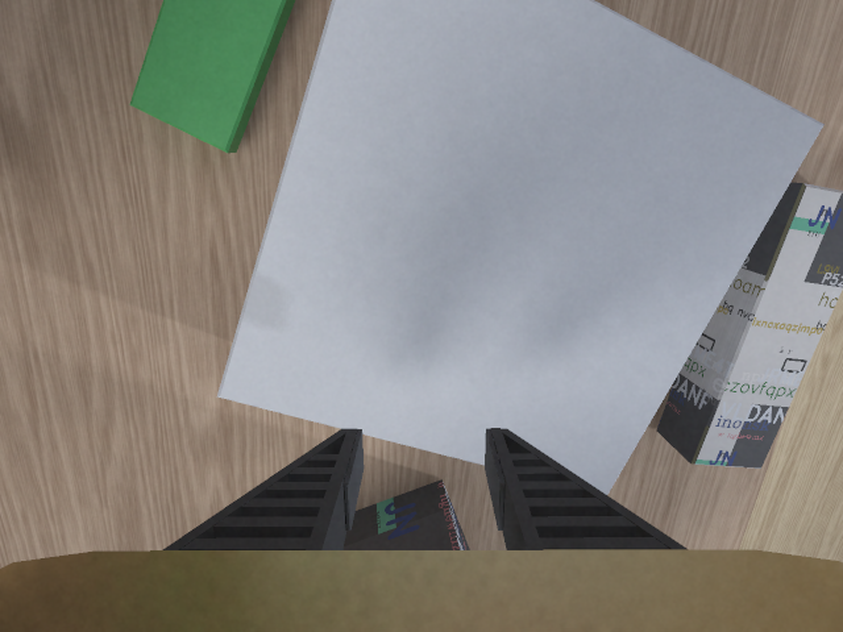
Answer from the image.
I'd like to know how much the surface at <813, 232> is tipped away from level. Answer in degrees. 0°
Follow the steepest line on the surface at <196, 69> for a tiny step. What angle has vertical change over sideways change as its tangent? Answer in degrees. 0°
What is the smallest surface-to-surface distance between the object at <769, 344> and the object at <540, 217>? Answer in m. 0.015 m
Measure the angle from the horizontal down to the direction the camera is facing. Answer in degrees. 69°
